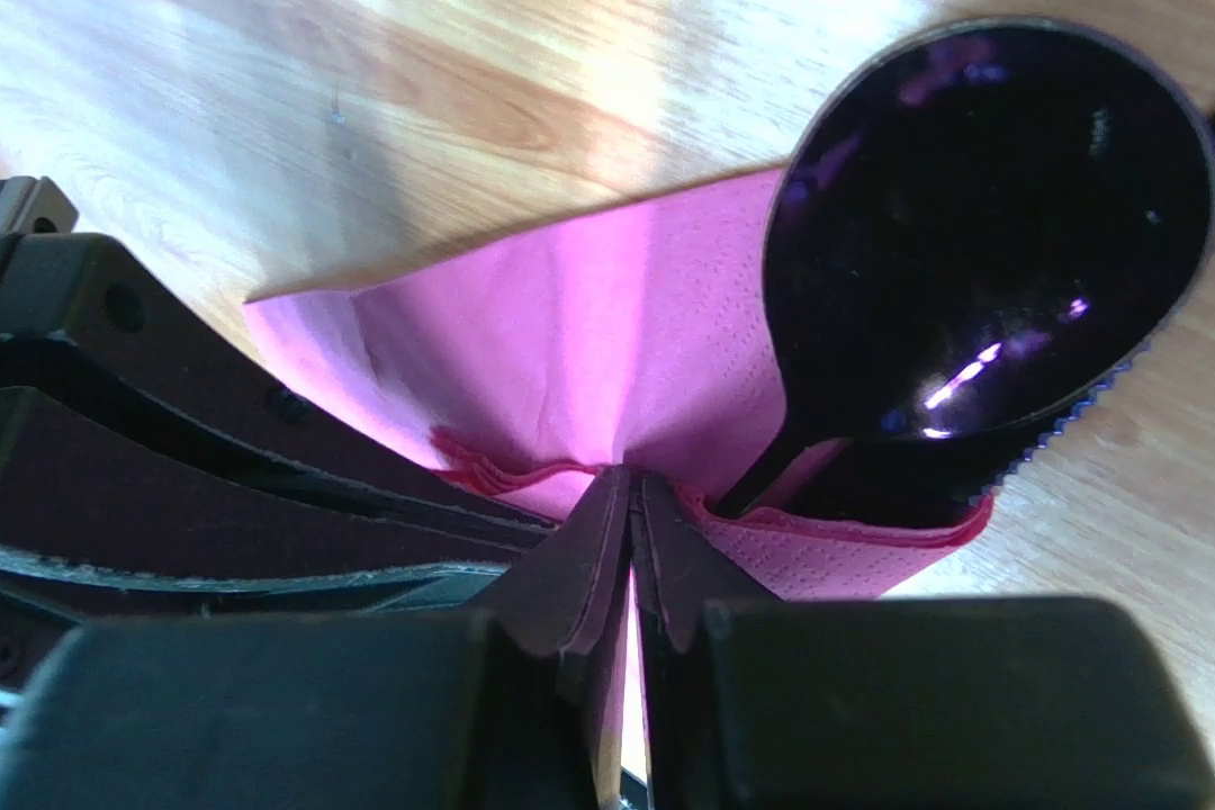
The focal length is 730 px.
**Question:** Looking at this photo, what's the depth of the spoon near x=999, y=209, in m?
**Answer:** Estimated at 0.074 m.

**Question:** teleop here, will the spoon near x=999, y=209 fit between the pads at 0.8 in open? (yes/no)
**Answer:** no

